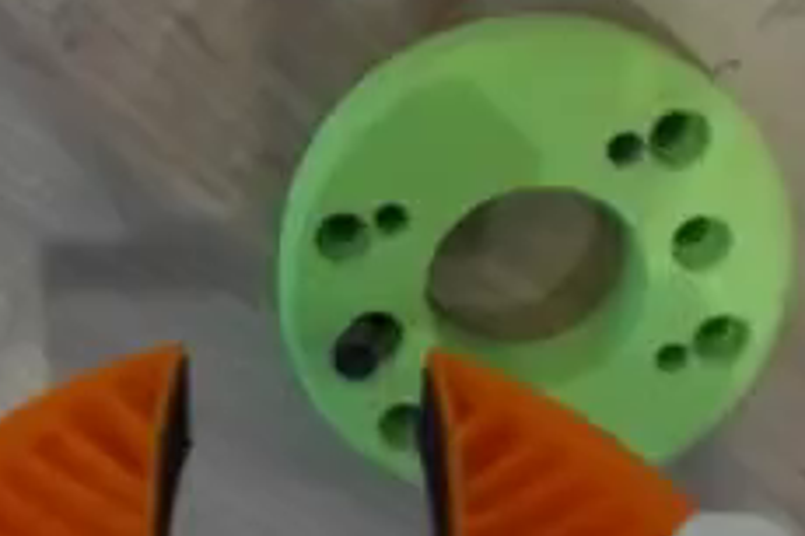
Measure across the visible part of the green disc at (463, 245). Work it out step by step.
Real size: about 8.6 cm
Opposite edges: (281, 256), (788, 228)
Size in pixels = sqrt((788 - 281)^2 + (256 - 228)^2) = 508 px
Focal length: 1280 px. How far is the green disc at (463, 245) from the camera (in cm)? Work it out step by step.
Depth = focal length * real size / size in pixels = 1280 * 8.6 / 508 = 21.7 cm
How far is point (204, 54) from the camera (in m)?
0.223
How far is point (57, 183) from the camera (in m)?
0.234
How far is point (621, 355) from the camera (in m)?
0.225
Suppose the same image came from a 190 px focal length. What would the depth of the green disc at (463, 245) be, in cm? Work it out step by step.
Depth = focal length * real size / size in pixels = 190 * 8.6 / 508 = 3.2 cm
